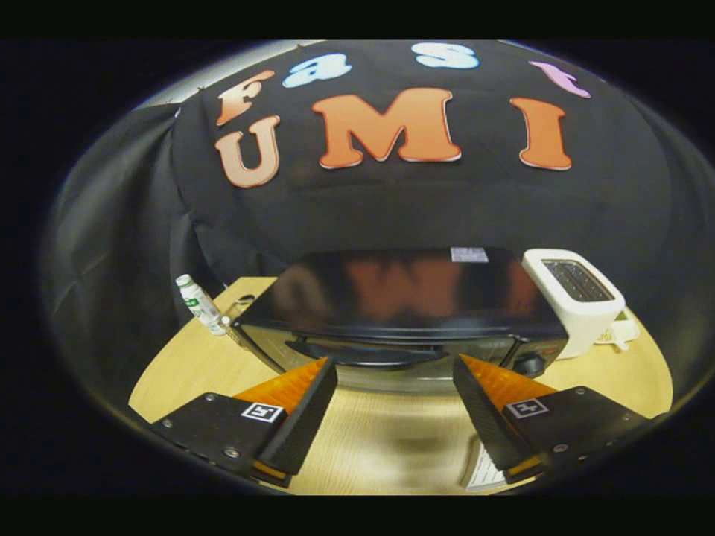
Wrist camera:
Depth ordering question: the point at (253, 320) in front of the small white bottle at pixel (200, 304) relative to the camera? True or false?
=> true
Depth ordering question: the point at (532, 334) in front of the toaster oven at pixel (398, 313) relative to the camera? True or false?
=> true
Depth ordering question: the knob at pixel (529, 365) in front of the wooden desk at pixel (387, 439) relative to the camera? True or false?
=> true
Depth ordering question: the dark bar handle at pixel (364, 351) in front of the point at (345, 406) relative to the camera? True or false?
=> true
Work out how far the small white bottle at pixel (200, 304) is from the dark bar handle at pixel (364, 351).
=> Around 47.0 cm.
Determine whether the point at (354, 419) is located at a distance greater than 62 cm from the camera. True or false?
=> false
